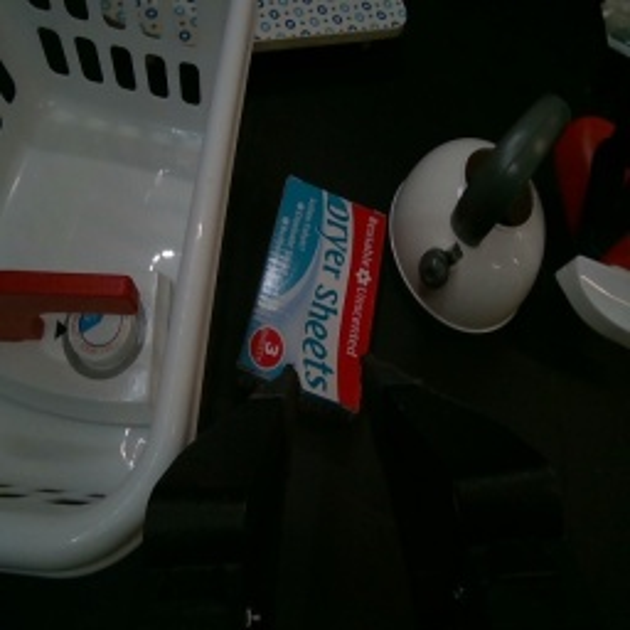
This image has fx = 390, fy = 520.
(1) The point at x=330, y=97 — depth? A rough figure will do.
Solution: 37 cm.
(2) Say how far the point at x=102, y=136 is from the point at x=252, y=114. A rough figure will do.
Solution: 13 cm.
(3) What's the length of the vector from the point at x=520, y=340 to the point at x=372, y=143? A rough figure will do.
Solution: 18 cm.
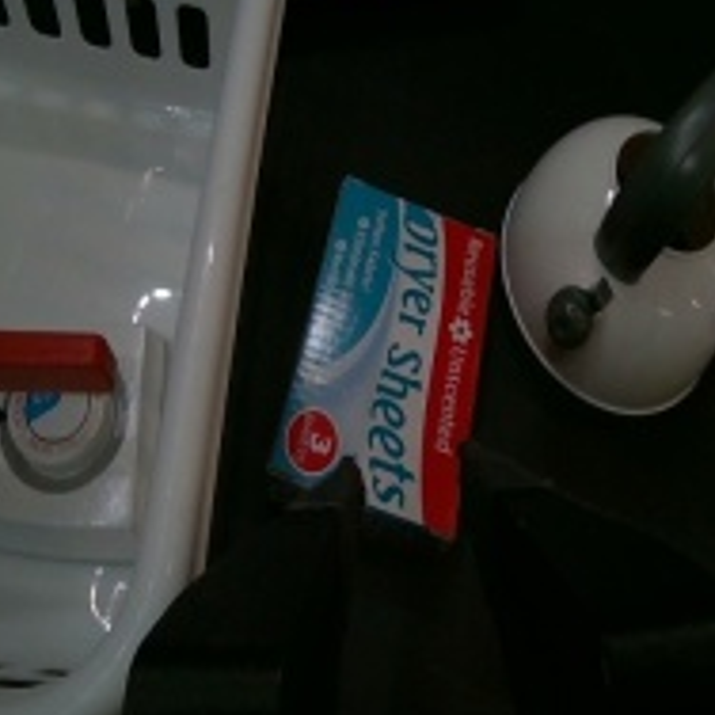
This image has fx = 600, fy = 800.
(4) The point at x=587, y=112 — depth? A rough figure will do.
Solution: 38 cm.
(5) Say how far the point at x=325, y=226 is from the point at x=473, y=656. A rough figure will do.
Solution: 18 cm.
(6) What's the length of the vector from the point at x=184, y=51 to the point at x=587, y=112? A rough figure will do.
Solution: 25 cm.
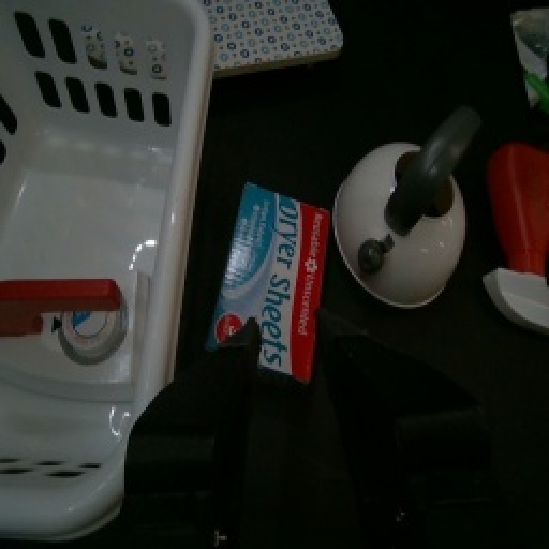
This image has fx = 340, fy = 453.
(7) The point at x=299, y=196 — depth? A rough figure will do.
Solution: 35 cm.
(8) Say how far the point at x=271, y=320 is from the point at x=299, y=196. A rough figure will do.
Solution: 13 cm.
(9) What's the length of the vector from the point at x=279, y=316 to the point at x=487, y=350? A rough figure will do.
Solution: 21 cm.
